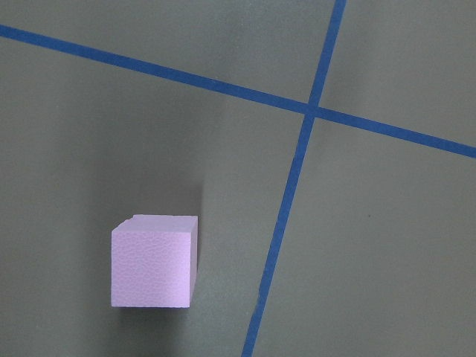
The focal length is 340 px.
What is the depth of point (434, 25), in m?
0.322
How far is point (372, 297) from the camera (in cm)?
34.5
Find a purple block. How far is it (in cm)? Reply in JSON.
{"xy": [154, 247], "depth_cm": 26.7}
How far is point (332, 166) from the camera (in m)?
0.331
